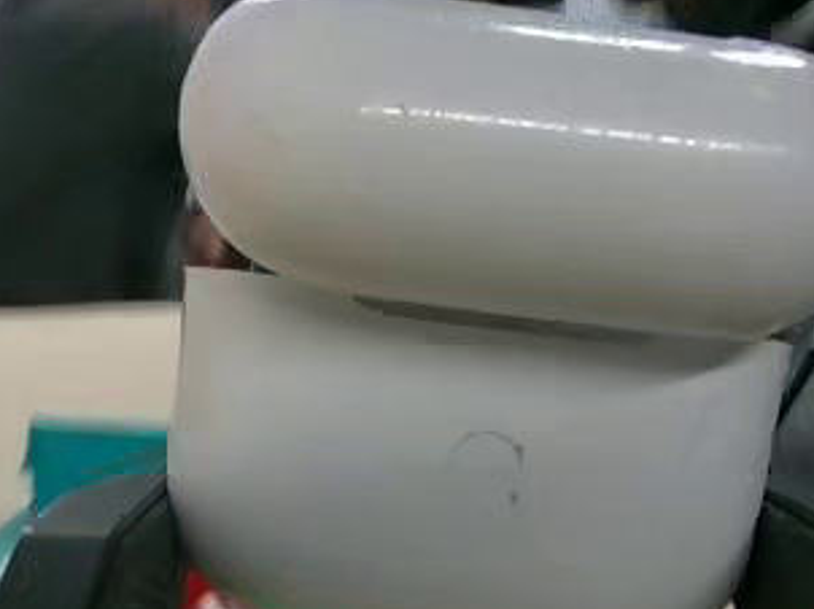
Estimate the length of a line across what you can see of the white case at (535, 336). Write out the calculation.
True size ≈ 5.0 cm
Edges: (185, 282), (786, 376)
Size in pixels = √((786 - 185)² + (376 - 282)²) = 608 px
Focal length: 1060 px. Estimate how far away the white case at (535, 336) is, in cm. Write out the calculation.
Depth = focal length × true size / size in pixels = 1060 × 5.0 / 608 = 8.7 cm
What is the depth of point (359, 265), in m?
0.077
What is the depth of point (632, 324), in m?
0.080
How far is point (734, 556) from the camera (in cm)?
8.7
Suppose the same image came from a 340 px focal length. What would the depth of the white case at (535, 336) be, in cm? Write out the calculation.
Depth = focal length × true size / size in pixels = 340 × 5.0 / 608 = 2.8 cm
